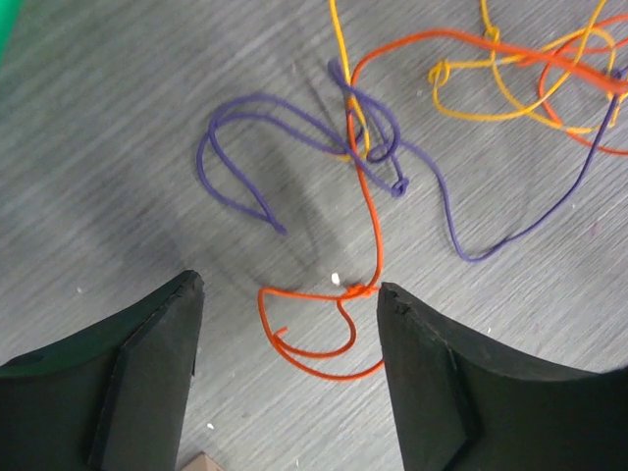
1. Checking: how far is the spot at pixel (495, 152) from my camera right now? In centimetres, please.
Roughly 19.2 centimetres from the viewpoint.
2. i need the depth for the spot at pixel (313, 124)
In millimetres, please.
157 millimetres, roughly.
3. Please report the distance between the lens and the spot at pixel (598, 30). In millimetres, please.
193 millimetres from the camera.
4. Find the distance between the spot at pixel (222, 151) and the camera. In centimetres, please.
I'd say 14.7 centimetres.
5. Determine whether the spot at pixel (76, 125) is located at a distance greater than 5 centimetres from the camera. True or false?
True
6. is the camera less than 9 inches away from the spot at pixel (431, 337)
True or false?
True
